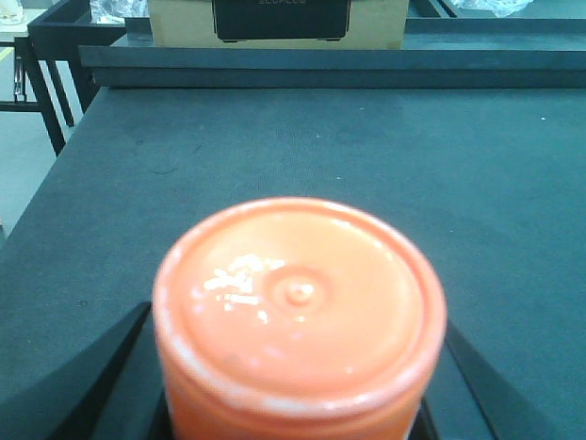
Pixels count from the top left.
1. Is it the point at (126,427) or the point at (52,259) that's farther from the camera?
the point at (52,259)
2. Is the point at (187,28) more in the foreground than the point at (493,235)? (Y/N)
N
3. Between the point at (29,329) and the point at (283,93), what's closest to the camera?
the point at (29,329)
4. How far away does the point at (243,134) sit from the point where this was shot?
~76.5 cm
